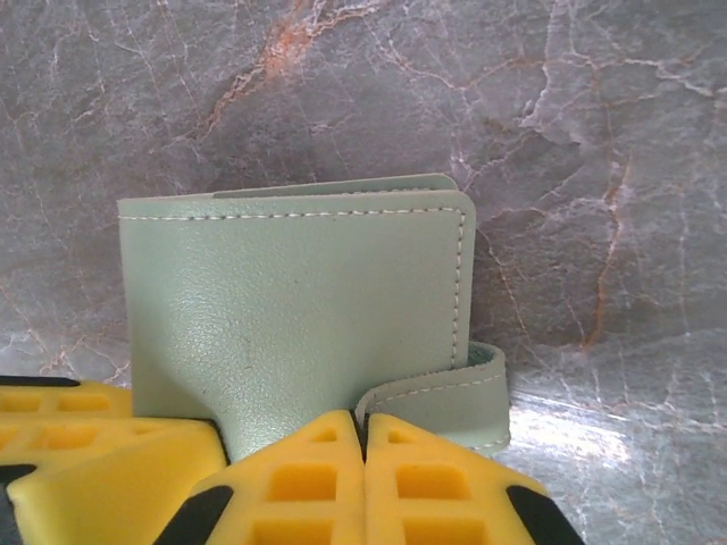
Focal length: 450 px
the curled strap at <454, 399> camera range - 94 millimeters
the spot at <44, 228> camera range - 155 millimeters
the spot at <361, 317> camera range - 90 millimeters
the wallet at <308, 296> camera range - 89 millimeters
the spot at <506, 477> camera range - 65 millimeters
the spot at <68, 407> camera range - 102 millimeters
